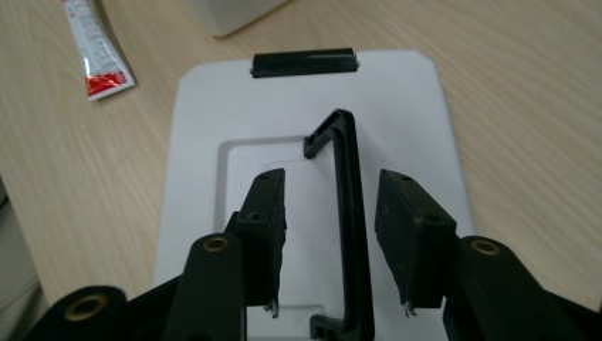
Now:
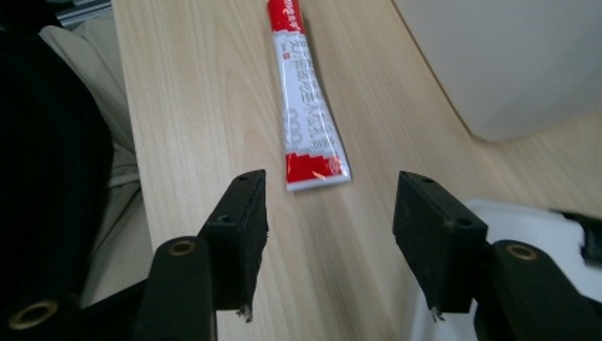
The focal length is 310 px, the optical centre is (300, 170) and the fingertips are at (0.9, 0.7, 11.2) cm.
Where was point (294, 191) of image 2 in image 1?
[96, 100]
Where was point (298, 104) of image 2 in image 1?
[86, 44]
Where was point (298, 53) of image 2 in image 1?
[80, 11]
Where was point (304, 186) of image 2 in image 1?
[101, 96]
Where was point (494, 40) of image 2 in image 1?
out of view
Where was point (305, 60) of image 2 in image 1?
[87, 15]
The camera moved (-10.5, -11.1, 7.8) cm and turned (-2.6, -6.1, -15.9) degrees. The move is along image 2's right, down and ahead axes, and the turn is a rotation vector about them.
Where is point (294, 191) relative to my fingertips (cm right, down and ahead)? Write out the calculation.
Same point in image 1: (96, 100)
Lens distortion: small
Without the rotation = (96, 100) rotated by (2.6, 6.1, 15.9) degrees = (164, 43)
Disparity in y = 43 − 191 = -148 px
Pixels from centre = 43 − 170 = -127 px
Depth = (focal length × move down − pixels from centre × move ahead) / disparity = (310 × (-11.1) − (-127) × 7.8) / (-148) = (-3441 − (-990.6)) / (-148) = -2450.4 / (-148) = 16.6 cm
Right of the camera = (x − centre x) × depth / focal length = (294 − 300) × 16.6 / 310 = -0.3 cm
Down from the camera = (y − centre y) × depth / focal length = (191 − 170) × 16.6 / 310 = 1.1 cm
From the fingertips = (right, down, depth) − fingertips = (-0.3, 1.1, 16.6) − (0.9, 0.7, 11.2) = (-1.2, 0.4, 5.4) cm
Between the fingers? no
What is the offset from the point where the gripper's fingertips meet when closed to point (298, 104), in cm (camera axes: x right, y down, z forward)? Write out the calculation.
Same point in image 1: (86, 44)
Lens distortion: small
Without the rotation = (86, 44) rotated by (2.6, 6.1, 15.9) degrees = (169, -13)
Disparity in x = 169 − 298 = -129 px
Pixels from centre = 169 − 300 = -131 px
Depth = (focal length × move right − pixels from centre × move ahead) / disparity = (310 × (-10.5) − (-131) × 7.8) / (-129) = (-3255 − (-1021.8)) / (-129) = -2233.2 / (-129) = 17.3 cm
Right of the camera = (x − centre x) × depth / focal length = (298 − 300) × 17.3 / 310 = -0.1 cm
Down from the camera = (y − centre y) × depth / focal length = (104 − 170) × 17.3 / 310 = -3.7 cm
From the fingertips = (right, down, depth) − fingertips = (-0.1, -3.7, 17.3) − (0.9, 0.7, 11.2) = (-1.0, -4.4, 6.1) cm
Between the fingers? no
